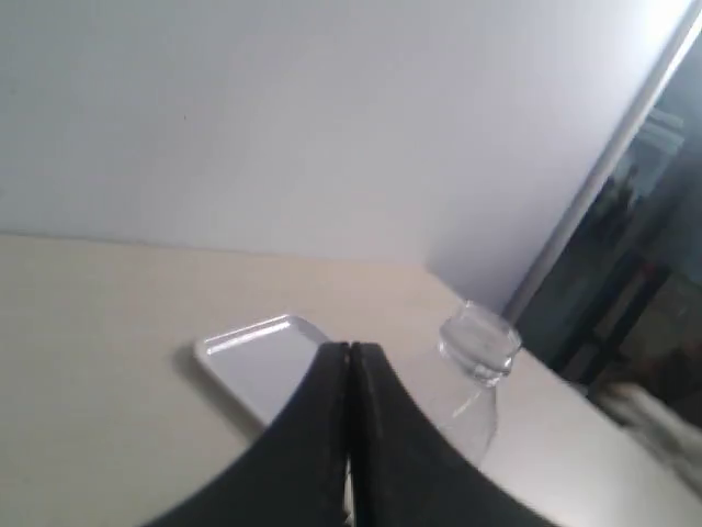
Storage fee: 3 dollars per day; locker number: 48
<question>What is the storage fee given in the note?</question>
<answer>The storage fee is 3 dollars per day.</answer>
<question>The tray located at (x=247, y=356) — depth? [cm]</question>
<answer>about 56.1 cm</answer>
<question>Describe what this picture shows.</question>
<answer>A dark gripper reaches over a pale tabletop that holds a shallow light-coloured tray and a clear container, with a plain light wall behind.</answer>
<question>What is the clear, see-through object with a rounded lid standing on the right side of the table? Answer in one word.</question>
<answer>Jar</answer>
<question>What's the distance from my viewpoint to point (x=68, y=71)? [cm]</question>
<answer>about 53.2 cm</answer>
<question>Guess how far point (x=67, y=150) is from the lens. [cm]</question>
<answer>about 57.0 cm</answer>
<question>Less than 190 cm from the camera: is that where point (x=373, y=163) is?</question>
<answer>yes</answer>
